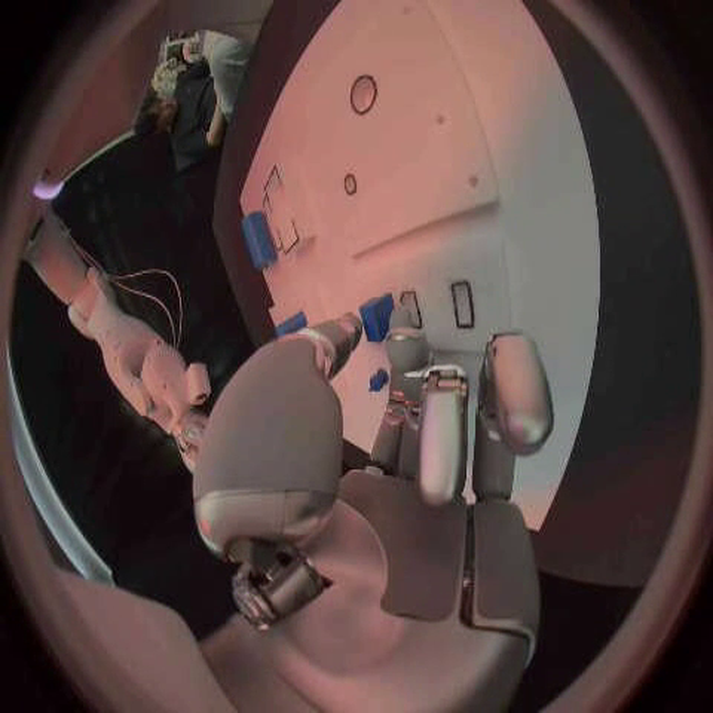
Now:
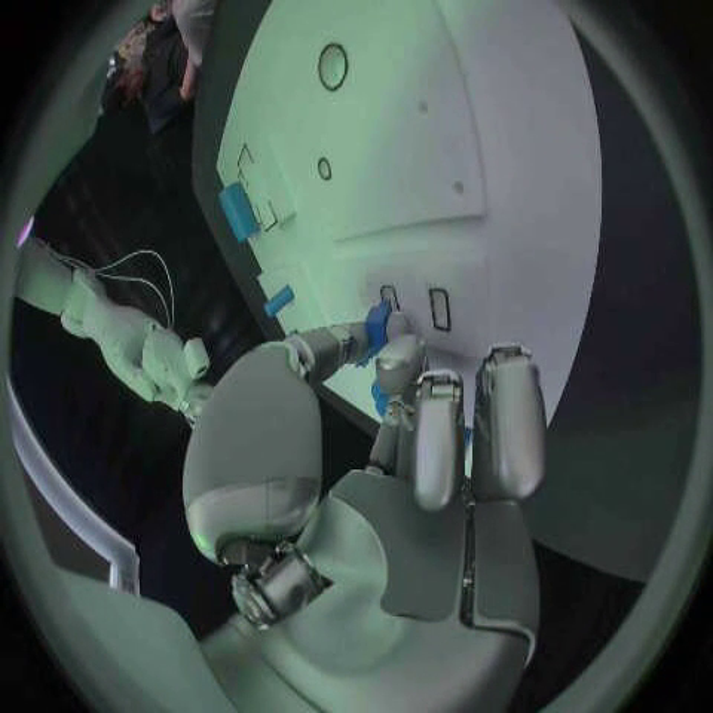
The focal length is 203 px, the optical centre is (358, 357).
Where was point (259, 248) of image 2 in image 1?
[274, 278]
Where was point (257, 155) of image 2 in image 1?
[284, 179]
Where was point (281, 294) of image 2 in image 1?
[293, 321]
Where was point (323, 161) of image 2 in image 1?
[349, 177]
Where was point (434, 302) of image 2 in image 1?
[456, 298]
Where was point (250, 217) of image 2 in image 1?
[269, 244]
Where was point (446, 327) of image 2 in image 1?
[469, 324]
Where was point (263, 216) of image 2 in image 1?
[284, 237]
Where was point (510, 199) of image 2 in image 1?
[516, 186]
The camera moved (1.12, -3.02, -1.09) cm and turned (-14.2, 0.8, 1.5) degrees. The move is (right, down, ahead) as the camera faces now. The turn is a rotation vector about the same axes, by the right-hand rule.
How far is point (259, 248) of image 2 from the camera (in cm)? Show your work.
Same point in image 1: (274, 278)
Lens distortion: too large to triangulate
Estimated depth: about 25.8 cm
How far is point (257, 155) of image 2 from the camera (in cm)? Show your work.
Same point in image 1: (284, 179)
Lens distortion: too large to triangulate
Estimated depth: about 12.2 cm
